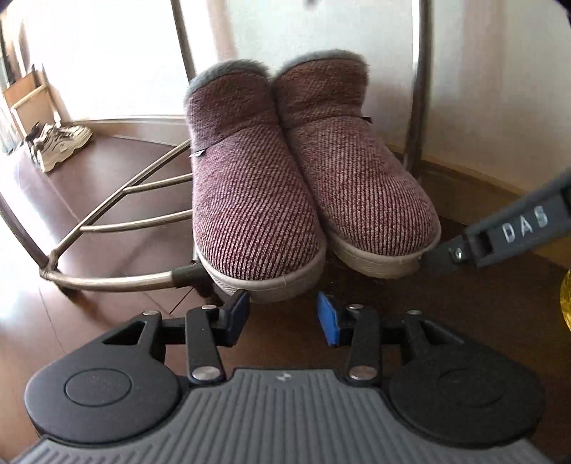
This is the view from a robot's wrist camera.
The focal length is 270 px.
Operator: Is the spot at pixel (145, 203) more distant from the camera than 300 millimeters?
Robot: yes
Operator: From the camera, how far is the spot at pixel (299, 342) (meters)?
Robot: about 0.231 meters
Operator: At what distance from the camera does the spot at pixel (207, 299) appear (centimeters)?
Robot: about 26.2 centimeters
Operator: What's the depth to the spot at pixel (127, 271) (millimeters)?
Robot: about 298 millimeters
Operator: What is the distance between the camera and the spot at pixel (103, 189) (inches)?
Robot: about 18.5 inches
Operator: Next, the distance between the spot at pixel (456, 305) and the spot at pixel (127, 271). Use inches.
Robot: about 15.4 inches
